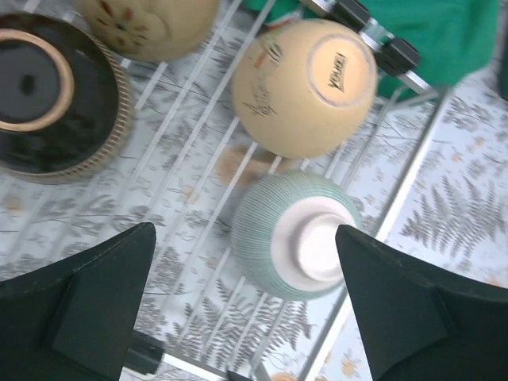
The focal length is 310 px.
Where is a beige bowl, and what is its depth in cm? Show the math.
Location: (305, 78)
Edges: (248, 131), (362, 40)
Size in the image = √((362 - 248)² + (131 - 40)²) = 146 px
Actual size ≈ 10.2 cm
Depth = focal length × actual size / size in the image = 310 × 10.2 / 146 = 21.7 cm
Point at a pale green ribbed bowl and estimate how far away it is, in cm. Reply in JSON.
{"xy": [268, 198], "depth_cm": 22.1}
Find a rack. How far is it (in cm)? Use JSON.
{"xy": [163, 182], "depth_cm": 28.3}
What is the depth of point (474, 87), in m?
0.368
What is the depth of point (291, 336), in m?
0.323
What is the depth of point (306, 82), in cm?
20.2
